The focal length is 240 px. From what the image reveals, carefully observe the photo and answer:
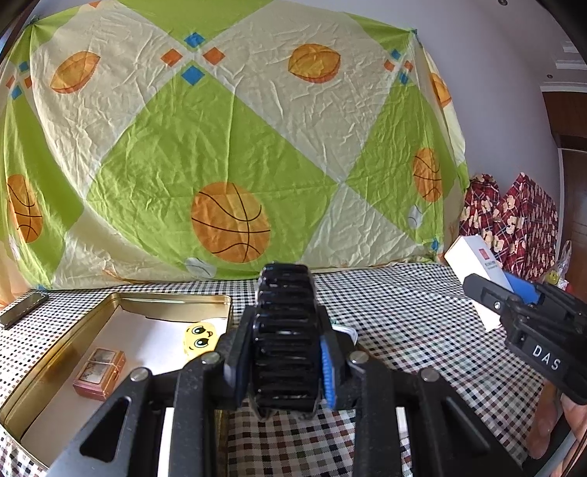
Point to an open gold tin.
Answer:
(58, 360)

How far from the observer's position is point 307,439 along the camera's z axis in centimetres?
14.2

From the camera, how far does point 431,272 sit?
0.522m

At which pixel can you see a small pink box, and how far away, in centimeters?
[100, 373], 15.0 centimeters

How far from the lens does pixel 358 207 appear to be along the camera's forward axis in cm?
53.2

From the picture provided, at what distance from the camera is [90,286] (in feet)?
1.210

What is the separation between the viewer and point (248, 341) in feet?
0.282

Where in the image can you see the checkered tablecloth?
(408, 337)

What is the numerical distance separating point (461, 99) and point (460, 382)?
936mm

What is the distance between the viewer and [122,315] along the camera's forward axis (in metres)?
0.274

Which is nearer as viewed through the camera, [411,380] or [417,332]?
[411,380]

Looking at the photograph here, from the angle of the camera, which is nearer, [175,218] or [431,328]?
[431,328]

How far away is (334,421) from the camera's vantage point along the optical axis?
161 mm

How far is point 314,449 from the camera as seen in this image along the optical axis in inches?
5.16

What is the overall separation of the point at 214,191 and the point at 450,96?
0.792m

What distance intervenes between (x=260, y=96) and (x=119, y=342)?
1.601 ft

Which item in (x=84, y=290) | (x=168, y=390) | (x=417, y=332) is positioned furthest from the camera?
(x=84, y=290)

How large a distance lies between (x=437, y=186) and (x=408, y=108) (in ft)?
0.798

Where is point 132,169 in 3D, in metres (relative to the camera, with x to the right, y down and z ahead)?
(-0.298, -0.134, 0.356)

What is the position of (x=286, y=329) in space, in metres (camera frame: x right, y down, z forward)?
(-0.002, 0.036, 0.090)
